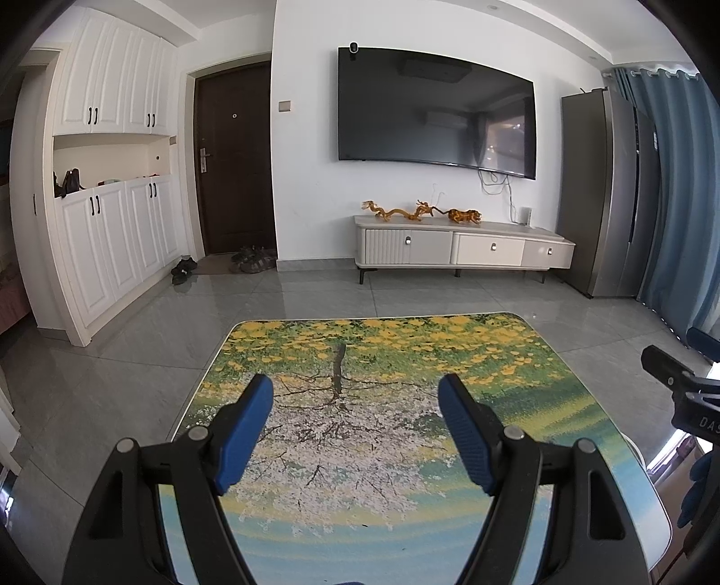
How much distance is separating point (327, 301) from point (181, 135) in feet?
7.12

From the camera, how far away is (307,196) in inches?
72.52

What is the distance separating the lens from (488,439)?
6.8 centimetres

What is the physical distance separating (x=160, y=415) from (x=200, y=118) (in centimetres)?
264.5

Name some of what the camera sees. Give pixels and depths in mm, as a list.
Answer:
- table (405, 360): 414 mm

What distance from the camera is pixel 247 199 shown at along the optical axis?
233.8 centimetres

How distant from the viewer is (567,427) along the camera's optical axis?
0.26 m

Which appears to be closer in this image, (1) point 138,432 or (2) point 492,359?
(2) point 492,359

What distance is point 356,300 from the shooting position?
5.345ft

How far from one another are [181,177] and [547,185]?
3.32m

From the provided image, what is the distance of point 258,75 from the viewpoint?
1789mm

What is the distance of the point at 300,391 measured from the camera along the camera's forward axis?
1.164 ft

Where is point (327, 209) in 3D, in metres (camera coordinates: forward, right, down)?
(1.886, -0.202, -0.674)

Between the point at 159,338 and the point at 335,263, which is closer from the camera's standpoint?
the point at 159,338

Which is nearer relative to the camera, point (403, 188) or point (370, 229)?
point (370, 229)

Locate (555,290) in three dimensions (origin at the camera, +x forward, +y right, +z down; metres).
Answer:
(1.779, 1.579, -0.105)

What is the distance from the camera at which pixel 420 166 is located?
1757 millimetres

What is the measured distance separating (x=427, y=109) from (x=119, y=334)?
8.284 ft
